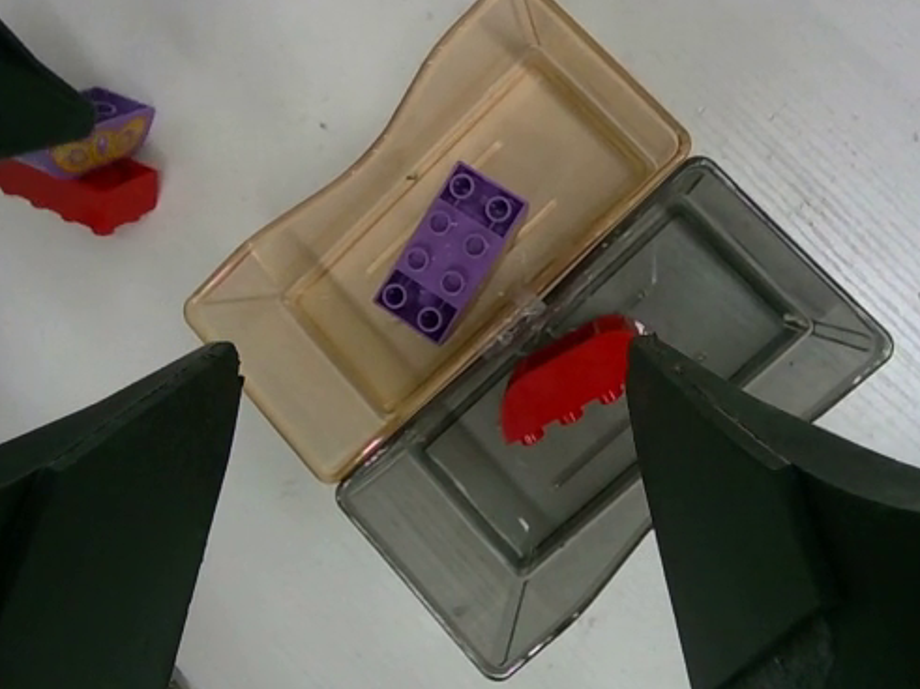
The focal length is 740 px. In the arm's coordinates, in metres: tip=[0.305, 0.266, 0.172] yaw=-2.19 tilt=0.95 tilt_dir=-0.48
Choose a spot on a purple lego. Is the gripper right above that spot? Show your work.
Purple lego: pixel (456, 246)
Spot straight below the gripper: (501, 335)
Error right in the picture ≈ -0.019 m
Error up in the picture ≈ 0.032 m
Picture right, in the arm's axes = (cos(yaw), sin(yaw)) = (cos(-2.19), sin(-2.19)) = (-0.580, -0.814)
Picture up, in the arm's axes = (-sin(yaw), cos(yaw)) = (0.814, -0.580)
Move = error right × picture right + error up × picture up = -0.019 × (-0.580, -0.814) + 0.032 × (0.814, -0.580) = (0.037, -0.003) m
Goal = tip + move = (0.305, 0.266) + (0.037, -0.003) = (0.342, 0.263) m
Length of the move = √(0.037² + (-0.003)²) = 0.037 m
Lined up (within 0.02 m)? 0.037 ≥ 0.02, so no
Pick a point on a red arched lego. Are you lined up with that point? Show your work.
Red arched lego: pixel (579, 367)
Spot straight below the gripper: (501, 335)
Error right in the picture ≈ 0.025 m
Error up in the picture ≈ -0.011 m
Picture right, in the arm's axes = (cos(yaw), sin(yaw)) = (cos(-2.19), sin(-2.19)) = (-0.580, -0.814)
Picture up, in the arm's axes = (-sin(yaw), cos(yaw)) = (0.814, -0.580)
Move = error right × picture right + error up × picture up = 0.025 × (-0.580, -0.814) + (-0.011) × (0.814, -0.580) = (-0.023, -0.014) m
Goal = tip + move = (0.305, 0.266) + (-0.023, -0.014) = (0.282, 0.252) m
Length of the move = √((-0.023)² + (-0.014)²) = 0.027 m
Lined up (within 0.02 m)? 0.027 ≥ 0.02, so no
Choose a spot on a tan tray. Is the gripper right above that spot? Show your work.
Tan tray: pixel (518, 96)
Spot straight below the gripper: (501, 335)
Error right in the picture ≈ 0.004 m
Error up in the picture ≈ 0.091 m
Picture right, in the arm's axes = (cos(yaw), sin(yaw)) = (cos(-2.19), sin(-2.19)) = (-0.580, -0.814)
Picture up, in the arm's axes = (-sin(yaw), cos(yaw)) = (0.814, -0.580)
Move = error right × picture right + error up × picture up = 0.004 × (-0.580, -0.814) + 0.091 × (0.814, -0.580) = (0.072, -0.056) m
Goal = tip + move = (0.305, 0.266) + (0.072, -0.056) = (0.377, 0.210) m
Length of the move = √(0.072² + (-0.056)²) = 0.091 m
Lined up (within 0.02 m)? 0.091 ≥ 0.02, so no
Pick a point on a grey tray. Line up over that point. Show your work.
Grey tray: pixel (504, 536)
Spot straight below the gripper: (501, 335)
Error right in the picture ≈ -0.007 m
Error up in the picture ≈ -0.081 m
Picture right, in the arm's axes = (cos(yaw), sin(yaw)) = (cos(-2.19), sin(-2.19)) = (-0.580, -0.814)
Picture up, in the arm's axes = (-sin(yaw), cos(yaw)) = (0.814, -0.580)
Move = error right × picture right + error up × picture up = -0.007 × (-0.580, -0.814) + (-0.081) × (0.814, -0.580) = (-0.062, 0.053) m
Goal = tip + move = (0.305, 0.266) + (-0.062, 0.053) = (0.243, 0.319) m
Length of the move = √((-0.062)² + 0.053²) = 0.082 m
Lined up before moving (within 0.02 m)? 0.082 ≥ 0.02, so no
